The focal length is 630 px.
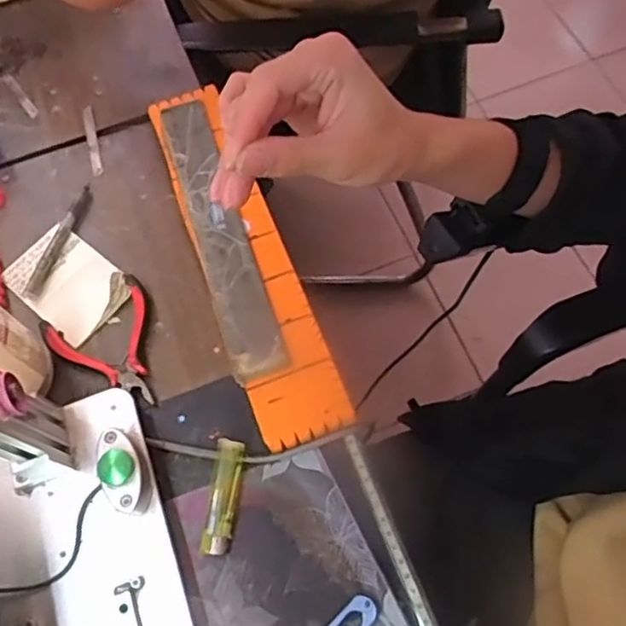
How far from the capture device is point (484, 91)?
1385 mm

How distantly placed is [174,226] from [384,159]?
26.8 centimetres

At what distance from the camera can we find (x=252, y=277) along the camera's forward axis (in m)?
0.514

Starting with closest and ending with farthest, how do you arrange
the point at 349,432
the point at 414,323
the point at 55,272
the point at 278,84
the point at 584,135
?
the point at 278,84
the point at 584,135
the point at 349,432
the point at 55,272
the point at 414,323

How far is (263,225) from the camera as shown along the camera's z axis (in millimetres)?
537

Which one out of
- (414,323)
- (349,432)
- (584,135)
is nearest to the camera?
(584,135)

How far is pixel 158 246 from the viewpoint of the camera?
54.3cm

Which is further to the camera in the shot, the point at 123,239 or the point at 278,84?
the point at 123,239

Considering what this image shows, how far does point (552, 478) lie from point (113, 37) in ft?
1.907

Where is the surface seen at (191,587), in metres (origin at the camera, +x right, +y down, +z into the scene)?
(-0.083, 0.187, 0.430)

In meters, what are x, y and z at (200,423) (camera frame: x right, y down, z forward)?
(-0.086, 0.085, 0.483)

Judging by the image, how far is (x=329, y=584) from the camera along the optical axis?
1.409 feet

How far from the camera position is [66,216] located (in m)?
0.555

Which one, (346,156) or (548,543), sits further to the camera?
(548,543)

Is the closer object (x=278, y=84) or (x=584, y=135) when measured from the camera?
(x=278, y=84)

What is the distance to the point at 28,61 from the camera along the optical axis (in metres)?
0.643

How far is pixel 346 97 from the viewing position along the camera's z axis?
0.317 meters

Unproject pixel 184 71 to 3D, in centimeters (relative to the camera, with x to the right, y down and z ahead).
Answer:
(-12.4, -23.4, 60.9)

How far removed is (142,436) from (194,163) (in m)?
0.244

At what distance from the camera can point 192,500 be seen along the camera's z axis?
455 millimetres

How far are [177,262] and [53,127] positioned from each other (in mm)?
201

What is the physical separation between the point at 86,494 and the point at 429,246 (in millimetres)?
300

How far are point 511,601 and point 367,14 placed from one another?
0.601m
